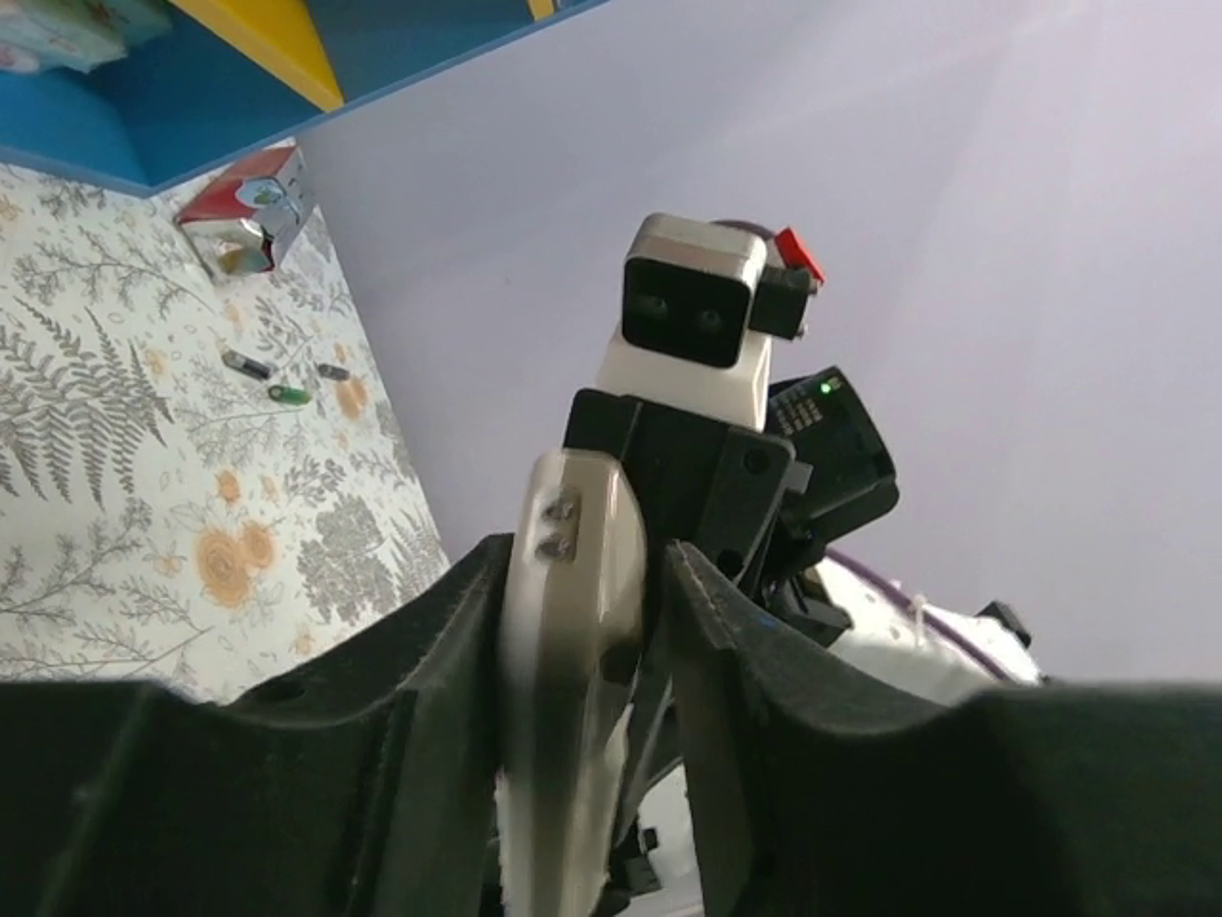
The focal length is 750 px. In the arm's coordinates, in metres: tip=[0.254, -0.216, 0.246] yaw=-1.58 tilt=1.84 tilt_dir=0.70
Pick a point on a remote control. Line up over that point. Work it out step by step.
Remote control: pixel (569, 574)
Going straight down, the gripper lands: left of the image
Offset right in the image: about -0.006 m (measured parallel to the ground, though from here the point appears right of the landing spot)
Offset up in the image: about -0.030 m
Image right, in the arm's axes = (cos(yaw), sin(yaw)) = (cos(-1.58), sin(-1.58)) = (-0.009, -1.000)
Image up, in the arm's axes = (-sin(yaw), cos(yaw)) = (1.000, -0.009)
Move = offset right * image right + offset up * image up = -0.006 * (-0.009, -1.000) + (-0.030) * (1.000, -0.009) = (-0.030, 0.006) m
Goal = tip + move = (0.254, -0.216) + (-0.030, 0.006) = (0.224, -0.210) m
Distance to move = sqrt((-0.030)^2 + 0.006^2) = 0.031 m
Lined up before moving (within 0.02 m)? 0.031 >= 0.02, so no
